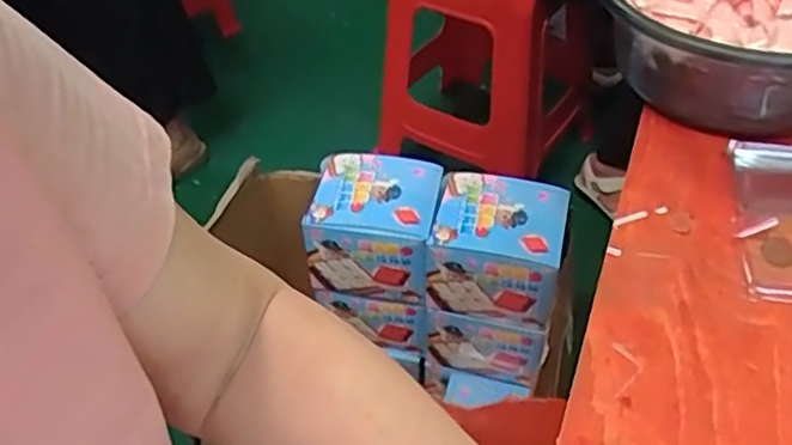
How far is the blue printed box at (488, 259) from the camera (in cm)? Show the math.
Edge pixels: (510, 176), (483, 318)
True size ≈ 19.5 cm
Apparent size = √((510 - 483)² + (318 - 176)²) = 145 px
Focal length ≈ 750 px
Depth = focal length · true size / apparent size = 750 · 19.5 / 145 = 100.9 cm
